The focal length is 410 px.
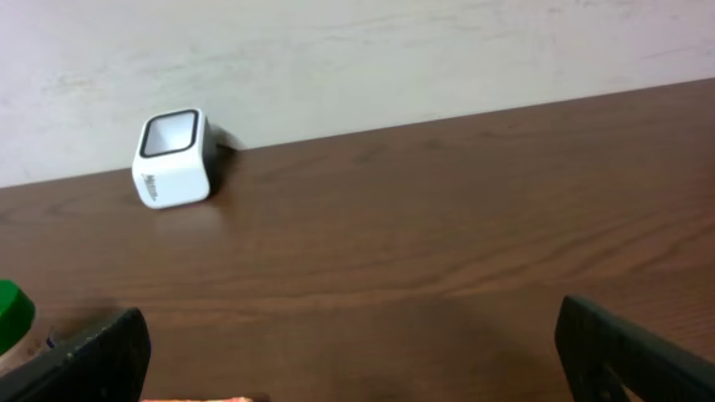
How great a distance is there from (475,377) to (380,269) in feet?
0.391

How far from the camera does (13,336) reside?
24.6 cm

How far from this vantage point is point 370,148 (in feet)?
1.802

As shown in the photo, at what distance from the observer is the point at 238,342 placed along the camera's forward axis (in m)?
0.307

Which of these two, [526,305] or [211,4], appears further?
[211,4]

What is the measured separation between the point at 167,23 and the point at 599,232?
1.801 ft

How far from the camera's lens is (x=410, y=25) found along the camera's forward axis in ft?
1.723

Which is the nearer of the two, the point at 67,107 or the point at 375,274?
the point at 375,274

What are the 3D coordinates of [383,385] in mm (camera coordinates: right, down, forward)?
(16, 118, 261)

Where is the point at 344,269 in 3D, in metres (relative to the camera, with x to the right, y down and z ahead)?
(-0.012, 0.060, 0.358)

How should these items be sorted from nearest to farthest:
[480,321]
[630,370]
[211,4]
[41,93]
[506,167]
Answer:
[630,370] → [480,321] → [506,167] → [211,4] → [41,93]

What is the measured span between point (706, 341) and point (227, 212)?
16.93 inches

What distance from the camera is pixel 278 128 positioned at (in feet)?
1.962

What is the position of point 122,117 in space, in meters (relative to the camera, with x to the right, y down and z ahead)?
(-0.348, -0.124, 0.583)

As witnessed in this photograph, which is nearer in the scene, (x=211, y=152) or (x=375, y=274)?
(x=375, y=274)

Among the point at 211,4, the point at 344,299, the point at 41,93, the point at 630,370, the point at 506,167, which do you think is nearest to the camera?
the point at 630,370

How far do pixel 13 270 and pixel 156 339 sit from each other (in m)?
0.254

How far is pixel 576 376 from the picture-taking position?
90mm

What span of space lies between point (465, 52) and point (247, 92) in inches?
12.09

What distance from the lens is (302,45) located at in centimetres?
53.5

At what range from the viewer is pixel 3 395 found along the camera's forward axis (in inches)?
2.37

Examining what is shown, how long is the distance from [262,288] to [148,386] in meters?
0.110

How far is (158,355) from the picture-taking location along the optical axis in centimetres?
30.9
